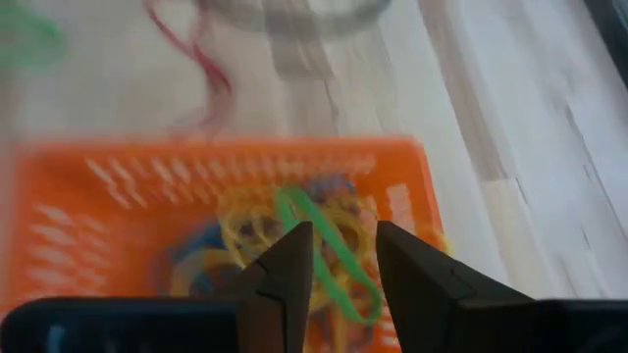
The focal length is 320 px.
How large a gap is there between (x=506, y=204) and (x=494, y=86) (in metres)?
0.101

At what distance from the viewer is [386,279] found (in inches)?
3.71

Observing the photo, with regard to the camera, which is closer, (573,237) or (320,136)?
(320,136)

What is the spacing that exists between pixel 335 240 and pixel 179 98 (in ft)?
0.385

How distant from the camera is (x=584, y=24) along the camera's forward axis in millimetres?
330

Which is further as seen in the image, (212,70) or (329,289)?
(212,70)

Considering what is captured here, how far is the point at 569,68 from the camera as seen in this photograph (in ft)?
0.983

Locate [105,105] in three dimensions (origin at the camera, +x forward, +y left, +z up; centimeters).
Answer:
(16.6, 11.1, 3.9)

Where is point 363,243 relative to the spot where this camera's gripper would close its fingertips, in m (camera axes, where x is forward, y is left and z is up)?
(0.057, -0.014, -0.015)

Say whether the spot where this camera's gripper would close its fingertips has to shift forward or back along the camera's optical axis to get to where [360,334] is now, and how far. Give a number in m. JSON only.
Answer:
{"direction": "forward", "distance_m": 0.055}

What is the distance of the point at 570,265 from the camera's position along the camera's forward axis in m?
0.228

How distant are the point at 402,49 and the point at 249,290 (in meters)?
0.232

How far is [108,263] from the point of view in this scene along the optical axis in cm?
14.4

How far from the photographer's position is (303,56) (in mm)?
213

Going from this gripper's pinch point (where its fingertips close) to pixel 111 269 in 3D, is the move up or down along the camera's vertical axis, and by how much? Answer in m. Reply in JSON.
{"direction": "down", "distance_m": 0.023}

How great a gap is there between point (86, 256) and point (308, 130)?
0.131m

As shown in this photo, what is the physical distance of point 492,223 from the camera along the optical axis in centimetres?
21.8

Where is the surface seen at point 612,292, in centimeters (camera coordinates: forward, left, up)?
(23.2, -21.9, -8.4)

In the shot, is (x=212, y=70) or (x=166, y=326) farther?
(x=212, y=70)

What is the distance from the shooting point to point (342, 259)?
0.526 ft

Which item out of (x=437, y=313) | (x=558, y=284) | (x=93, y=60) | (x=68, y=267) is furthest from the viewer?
(x=558, y=284)

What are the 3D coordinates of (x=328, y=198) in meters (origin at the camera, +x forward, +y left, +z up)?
(0.167, -0.007, -0.010)

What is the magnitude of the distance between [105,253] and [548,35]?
0.399 meters

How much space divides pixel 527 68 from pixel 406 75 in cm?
13.1

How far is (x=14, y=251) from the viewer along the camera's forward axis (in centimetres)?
13.5

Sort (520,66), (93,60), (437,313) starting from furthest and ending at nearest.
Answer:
(520,66) > (93,60) > (437,313)

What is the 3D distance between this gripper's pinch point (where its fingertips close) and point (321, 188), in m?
0.059
